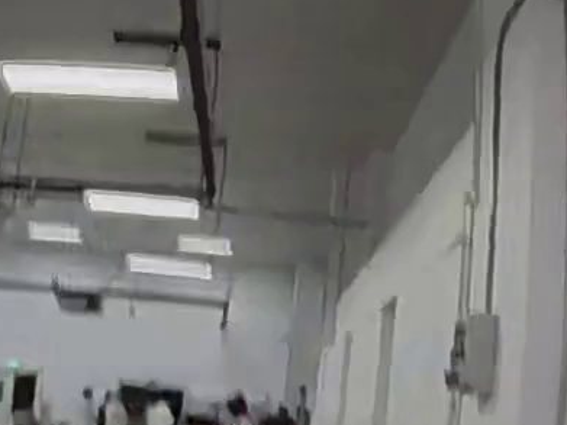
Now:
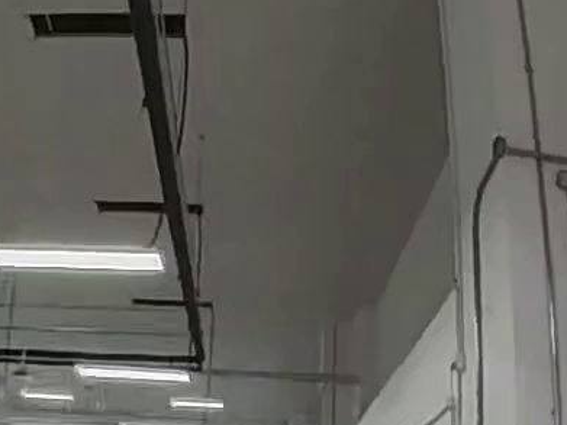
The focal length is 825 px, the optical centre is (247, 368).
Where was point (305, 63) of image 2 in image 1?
out of view
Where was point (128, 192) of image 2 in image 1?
[145, 23]
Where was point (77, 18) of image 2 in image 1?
out of view
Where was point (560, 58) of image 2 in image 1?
out of view
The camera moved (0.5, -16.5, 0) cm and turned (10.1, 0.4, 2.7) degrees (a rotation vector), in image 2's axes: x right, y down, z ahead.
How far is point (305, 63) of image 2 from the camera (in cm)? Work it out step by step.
In image 1: out of view, so can't triangulate
Depth ≈ 609.5 cm
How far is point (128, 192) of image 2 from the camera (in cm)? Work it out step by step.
In image 1: (145, 23)
Lens distortion: too large to triangulate
Depth ≈ 839.3 cm
